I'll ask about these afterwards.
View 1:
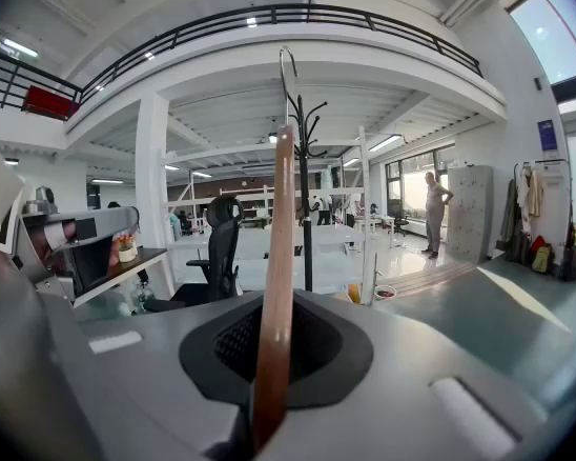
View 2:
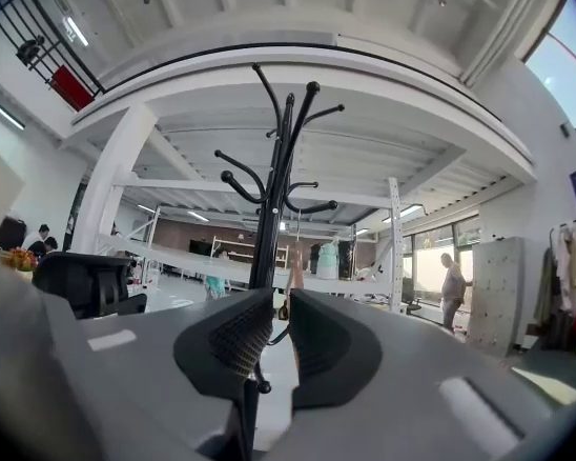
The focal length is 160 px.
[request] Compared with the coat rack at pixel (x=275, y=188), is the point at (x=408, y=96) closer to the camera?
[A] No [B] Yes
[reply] [A]
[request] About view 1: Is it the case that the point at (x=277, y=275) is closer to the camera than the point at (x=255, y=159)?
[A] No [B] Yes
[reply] [B]
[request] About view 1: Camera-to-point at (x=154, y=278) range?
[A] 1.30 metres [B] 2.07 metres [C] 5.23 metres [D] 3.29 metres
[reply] [A]
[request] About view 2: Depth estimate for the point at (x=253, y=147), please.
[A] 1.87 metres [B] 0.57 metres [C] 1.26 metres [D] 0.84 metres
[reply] [A]
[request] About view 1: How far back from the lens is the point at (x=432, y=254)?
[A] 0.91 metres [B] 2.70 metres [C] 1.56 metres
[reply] [B]
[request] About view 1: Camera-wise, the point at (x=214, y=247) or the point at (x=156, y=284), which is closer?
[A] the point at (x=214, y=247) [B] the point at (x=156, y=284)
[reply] [A]
